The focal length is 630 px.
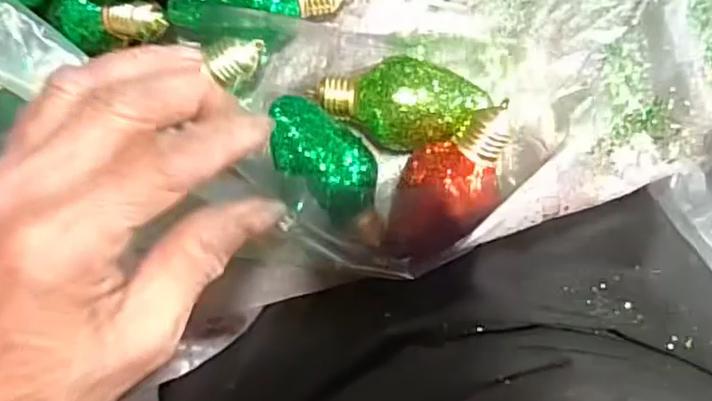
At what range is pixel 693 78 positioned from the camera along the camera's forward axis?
0.353 m

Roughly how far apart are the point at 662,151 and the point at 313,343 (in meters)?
0.234

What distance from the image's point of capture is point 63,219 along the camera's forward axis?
17.2 cm

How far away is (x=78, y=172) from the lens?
7.28 inches

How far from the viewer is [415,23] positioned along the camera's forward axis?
0.392 m

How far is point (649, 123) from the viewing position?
0.357 meters

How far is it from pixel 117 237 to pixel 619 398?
186 millimetres

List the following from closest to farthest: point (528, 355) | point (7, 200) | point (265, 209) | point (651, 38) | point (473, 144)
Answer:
point (7, 200) < point (265, 209) < point (528, 355) < point (473, 144) < point (651, 38)

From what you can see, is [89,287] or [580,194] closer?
[89,287]

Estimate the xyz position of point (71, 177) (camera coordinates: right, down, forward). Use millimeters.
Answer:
(-75, -7, 184)

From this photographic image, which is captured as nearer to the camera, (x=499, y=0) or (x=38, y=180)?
(x=38, y=180)

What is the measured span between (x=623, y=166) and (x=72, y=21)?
329mm

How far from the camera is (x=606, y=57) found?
0.366 metres

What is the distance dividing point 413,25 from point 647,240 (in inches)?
7.73

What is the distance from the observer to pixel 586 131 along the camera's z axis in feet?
1.192

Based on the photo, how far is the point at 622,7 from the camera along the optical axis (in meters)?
0.367

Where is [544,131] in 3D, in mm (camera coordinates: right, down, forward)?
(114, -42, 367)

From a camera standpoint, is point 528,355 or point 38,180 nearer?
point 38,180

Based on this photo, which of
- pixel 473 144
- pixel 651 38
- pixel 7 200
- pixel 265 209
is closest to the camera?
pixel 7 200

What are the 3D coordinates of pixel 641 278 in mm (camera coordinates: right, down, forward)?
(157, 43, 332)

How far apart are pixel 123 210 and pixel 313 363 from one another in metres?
0.198

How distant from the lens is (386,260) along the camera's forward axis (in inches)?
14.34

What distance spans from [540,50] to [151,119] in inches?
10.21
